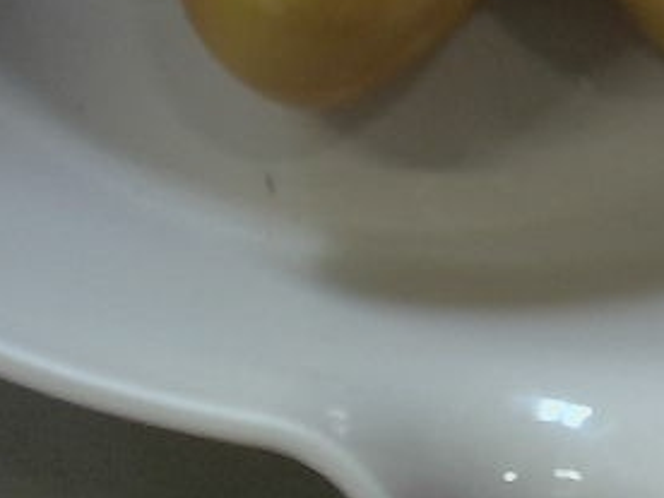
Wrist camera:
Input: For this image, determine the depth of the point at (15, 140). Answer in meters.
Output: 0.17 meters
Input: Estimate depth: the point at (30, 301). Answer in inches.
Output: 5 inches
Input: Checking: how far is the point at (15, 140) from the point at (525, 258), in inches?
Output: 3 inches
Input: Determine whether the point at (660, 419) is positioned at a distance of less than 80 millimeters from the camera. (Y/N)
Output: N
